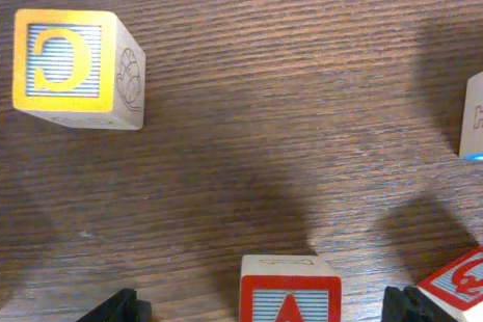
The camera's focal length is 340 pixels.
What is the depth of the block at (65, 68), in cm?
11.1
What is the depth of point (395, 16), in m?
0.135
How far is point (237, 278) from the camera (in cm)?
13.3
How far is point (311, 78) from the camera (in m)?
0.134
